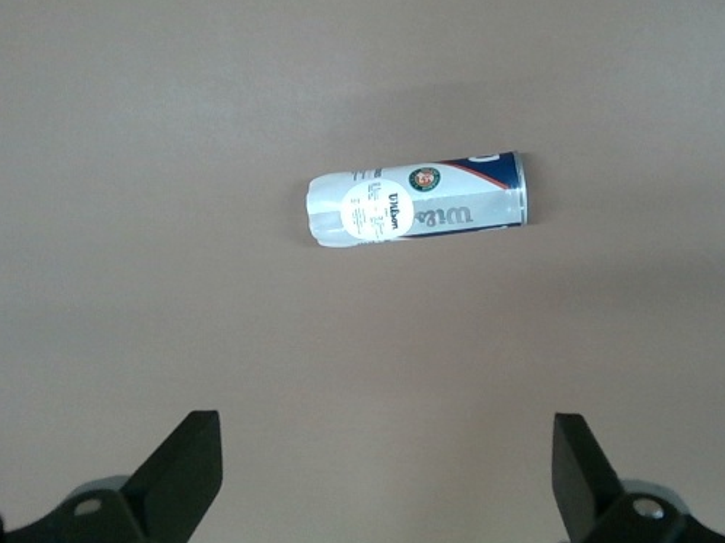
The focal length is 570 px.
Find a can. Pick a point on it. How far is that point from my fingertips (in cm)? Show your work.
Where the fingertips would meet: at (386, 443), depth ≈ 16.4 cm
Can: at (433, 198), depth ≈ 53.4 cm
Forward = object depth - fingertip depth = 53.4 - 16.4 = 37.0 cm
Right of the fingertips ≈ 2.0 cm
Down from the fingertips ≈ -9.2 cm
Total distance = √(forward² + right² + down²) = √(37.0² + 2.0² + (-9.2)²) = 38.2 cm
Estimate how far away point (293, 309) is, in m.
0.625
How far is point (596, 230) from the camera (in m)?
0.598
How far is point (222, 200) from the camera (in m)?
0.603
